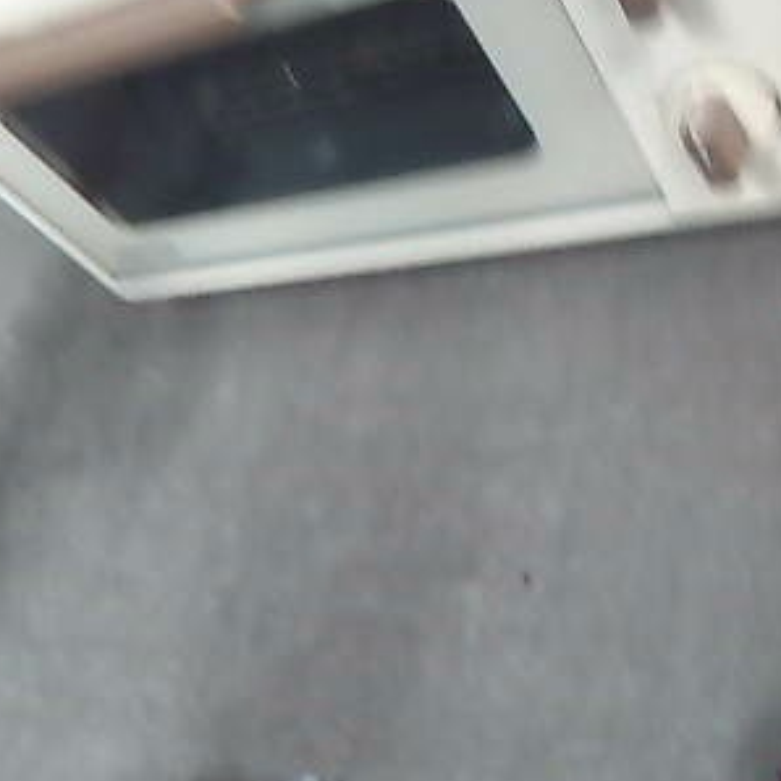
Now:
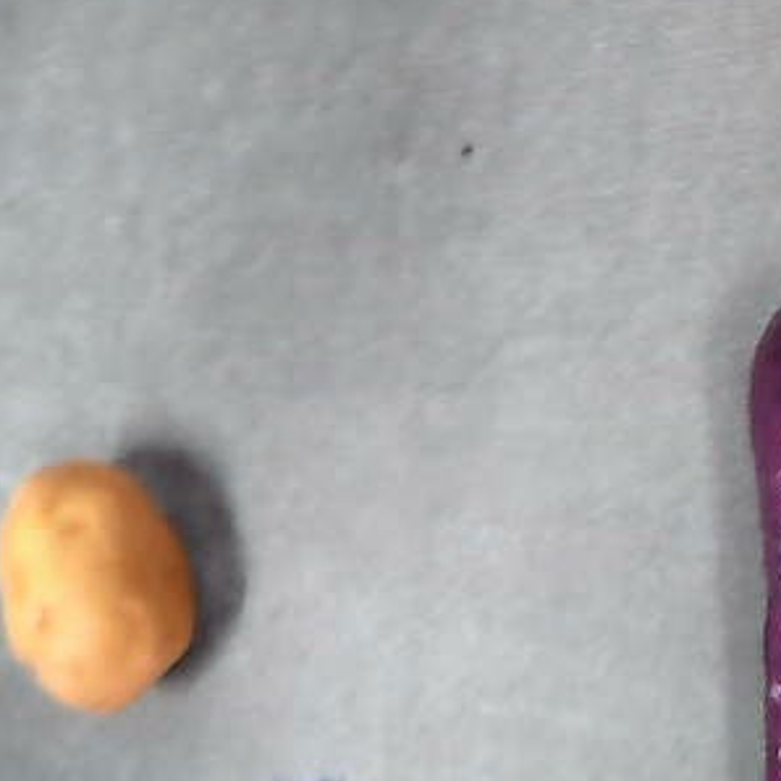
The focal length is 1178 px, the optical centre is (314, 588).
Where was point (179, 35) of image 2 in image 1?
[286, 463]
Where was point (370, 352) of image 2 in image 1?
[433, 738]
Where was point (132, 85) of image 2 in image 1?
[240, 496]
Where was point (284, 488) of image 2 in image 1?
out of view
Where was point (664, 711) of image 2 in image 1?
out of view
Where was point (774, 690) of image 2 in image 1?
out of view
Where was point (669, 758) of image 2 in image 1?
out of view
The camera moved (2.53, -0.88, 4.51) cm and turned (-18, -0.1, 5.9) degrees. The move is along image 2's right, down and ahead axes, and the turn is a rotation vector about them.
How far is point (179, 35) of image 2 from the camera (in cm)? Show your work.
In image 1: (286, 463)
Lens distortion: small
With the camera's turn undone = (286, 463) rotated by (18, 0.1, -5.9) degrees = (252, 67)
Shift in x = 252 − 179 = 73 px
Pixels from centre = 252 − 314 = -62 px
Depth = (focal length × move right − pixels from centre × move ahead) ÷ shift = (1178 × 2.53 − (-62) × 4.51) ÷ 73 = (2980.34 − (-279.62)) ÷ 73 = 3259.96 ÷ 73 = 44.7 cm
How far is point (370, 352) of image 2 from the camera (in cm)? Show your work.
In image 1: (433, 738)
Lens distortion: small
With the camera's turn undone = (433, 738) rotated by (18, 0.1, -5.9) degrees = (432, 352)
Shift in x = 432 − 370 = 62 px
Pixels from centre = 432 − 314 = 118 px
Depth = (focal length × move right − pixels from centre × move ahead) ÷ shift = (1178 × 2.53 − 118 × 4.51) ÷ 62 = (2980.34 − 532.18) ÷ 62 = 2448.16 ÷ 62 = 39.5 cm
